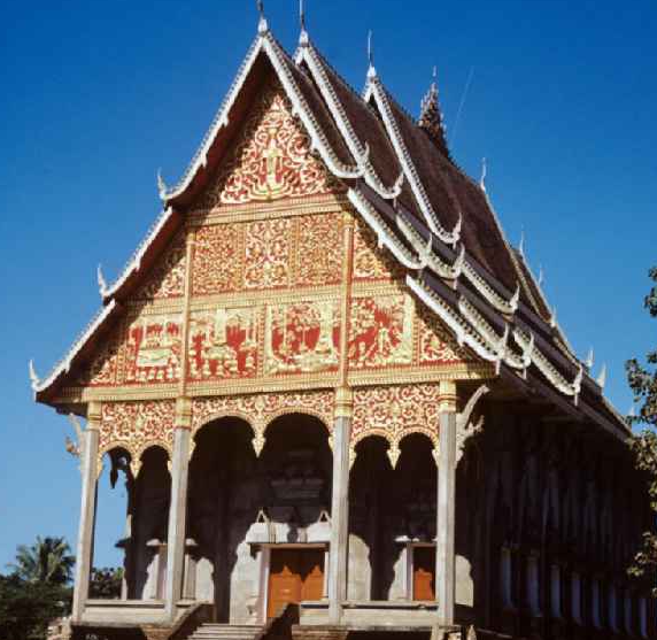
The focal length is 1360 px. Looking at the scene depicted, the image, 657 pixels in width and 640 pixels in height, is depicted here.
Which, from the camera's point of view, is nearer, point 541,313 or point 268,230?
point 268,230

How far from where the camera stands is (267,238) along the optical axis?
97.7ft

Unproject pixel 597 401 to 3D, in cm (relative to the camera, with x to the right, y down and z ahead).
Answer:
(764, 231, 3847)

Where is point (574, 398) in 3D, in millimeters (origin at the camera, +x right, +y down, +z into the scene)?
(5439, 1723, 29946)

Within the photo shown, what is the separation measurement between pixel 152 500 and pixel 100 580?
42.3 m

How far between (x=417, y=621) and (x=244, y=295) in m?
8.06

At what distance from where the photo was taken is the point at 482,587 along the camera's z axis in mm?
27962

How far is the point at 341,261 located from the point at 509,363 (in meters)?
4.54

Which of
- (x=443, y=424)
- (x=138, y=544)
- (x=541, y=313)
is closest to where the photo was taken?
(x=443, y=424)

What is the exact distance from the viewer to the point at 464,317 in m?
26.8

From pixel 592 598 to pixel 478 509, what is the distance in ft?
28.8

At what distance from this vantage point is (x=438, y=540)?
85.3ft

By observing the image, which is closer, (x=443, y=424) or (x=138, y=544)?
(x=443, y=424)

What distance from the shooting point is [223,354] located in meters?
29.4

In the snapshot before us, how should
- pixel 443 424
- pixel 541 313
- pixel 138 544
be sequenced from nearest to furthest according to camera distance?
1. pixel 443 424
2. pixel 138 544
3. pixel 541 313

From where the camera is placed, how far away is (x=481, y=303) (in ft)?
102

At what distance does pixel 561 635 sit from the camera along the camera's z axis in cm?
3222

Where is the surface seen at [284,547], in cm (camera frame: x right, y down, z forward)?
(-98, 505, 3020)

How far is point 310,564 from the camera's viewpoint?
30022mm

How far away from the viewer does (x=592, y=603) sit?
3517cm

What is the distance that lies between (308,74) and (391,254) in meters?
7.45

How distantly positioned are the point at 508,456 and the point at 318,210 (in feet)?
22.3

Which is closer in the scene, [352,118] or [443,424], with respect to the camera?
[443,424]
